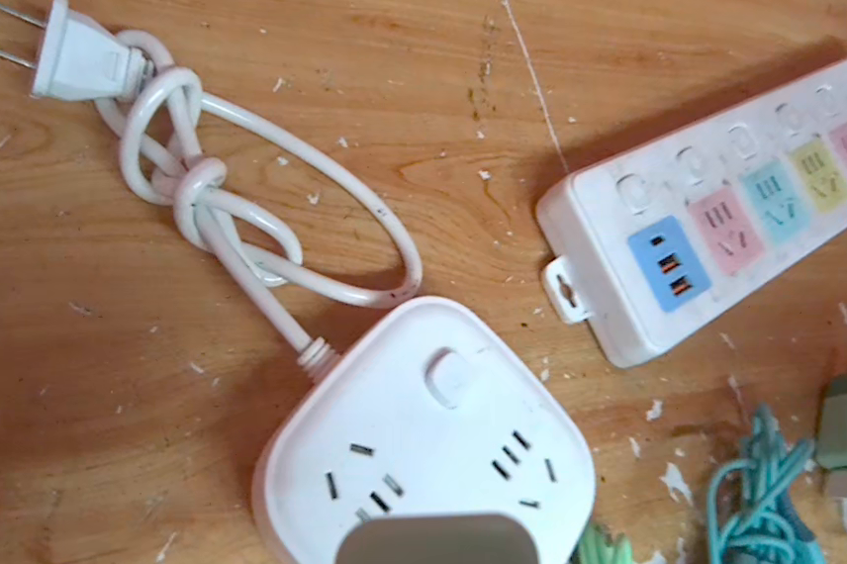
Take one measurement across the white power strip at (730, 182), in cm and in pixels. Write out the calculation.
Physical size ≈ 7.7 cm
Edges: (694, 122), (783, 270)
Apparent size = √((783 - 694)² + (270 - 122)²) = 173 px
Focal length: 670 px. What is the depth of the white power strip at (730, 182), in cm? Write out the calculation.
Distance from the camera = focal length · physical size / apparent size = 670 · 7.7 / 173 = 29.8 cm
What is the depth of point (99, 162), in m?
0.230
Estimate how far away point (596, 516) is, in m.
0.270
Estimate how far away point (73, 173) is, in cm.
22.5
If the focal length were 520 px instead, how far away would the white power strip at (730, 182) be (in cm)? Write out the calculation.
Distance from the camera = focal length · physical size / apparent size = 520 · 7.7 / 173 = 23.1 cm
